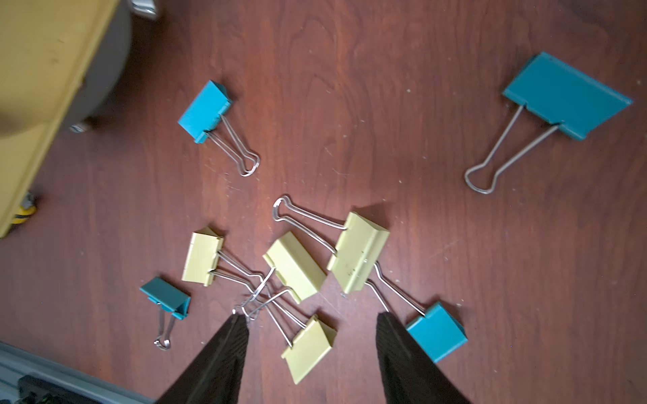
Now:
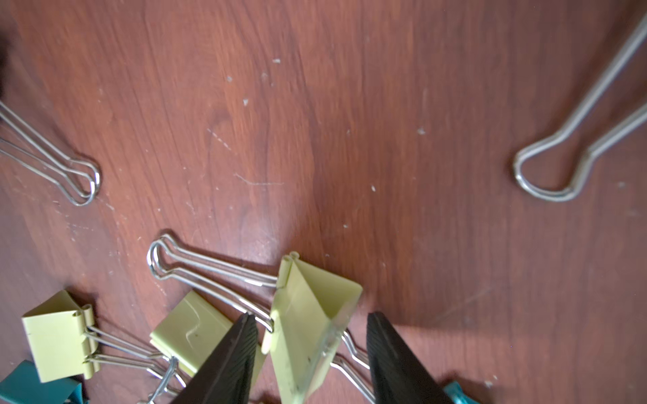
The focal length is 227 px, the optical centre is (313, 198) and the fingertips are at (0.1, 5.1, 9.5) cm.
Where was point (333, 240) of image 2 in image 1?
[377, 206]
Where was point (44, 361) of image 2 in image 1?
[191, 265]
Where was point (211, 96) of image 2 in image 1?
[328, 132]
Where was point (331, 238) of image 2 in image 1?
[376, 205]
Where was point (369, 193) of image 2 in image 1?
[398, 183]
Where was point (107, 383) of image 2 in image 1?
[207, 299]
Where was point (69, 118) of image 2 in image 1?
[253, 133]
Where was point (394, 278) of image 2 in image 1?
[407, 230]
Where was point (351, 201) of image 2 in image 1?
[388, 187]
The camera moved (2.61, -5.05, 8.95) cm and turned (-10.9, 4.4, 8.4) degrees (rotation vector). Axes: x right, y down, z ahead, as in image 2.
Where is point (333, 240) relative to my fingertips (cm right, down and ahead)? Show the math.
Same point in image 1: (377, 206)
Lens distortion: small
With the camera's turn undone = (377, 206) rotated by (10.9, -4.4, -8.4) degrees = (357, 155)
Disparity in y = 155 - 240 = -85 px
Pixels from centre = 155 - 198 = -43 px
Depth = (focal length * move down - pixels from centre * move ahead) / disparity = (227 * (-5.05) - (-43) * 8.95) / (-85) = (-1146.35 - (-384.85)) / (-85) = -761.5 / (-85) = 9.0 cm
Right of the camera ~ 0.8 cm
Down from the camera ~ 1.5 cm
Offset = (right, down, depth) - fingertips = (0.8, 1.5, 9.0) - (0.1, 5.1, 9.5) = (0.7, -3.6, -0.5) cm
Between the fingers? no
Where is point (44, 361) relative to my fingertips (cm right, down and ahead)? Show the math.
Same point in image 1: (191, 265)
Lens distortion: small
With the camera's turn undone = (191, 265) rotated by (10.9, -4.4, -8.4) degrees = (182, 240)
Disparity in x = 182 - 44 = 138 px
Pixels from centre = 182 - 313 = -131 px
Depth = (focal length * move right - pixels from centre * move ahead) / disparity = (227 * 2.61 - (-131) * 8.95) / 138 = (592.47 - (-1172.45)) / 138 = 1764.92 / 138 = 12.8 cm
Right of the camera ~ -15.2 cm
Down from the camera ~ 8.6 cm
Offset = (right, down, depth) - fingertips = (-15.2, 8.6, 12.8) - (0.1, 5.1, 9.5) = (-15.3, 3.5, 3.3) cm
Between the fingers? no
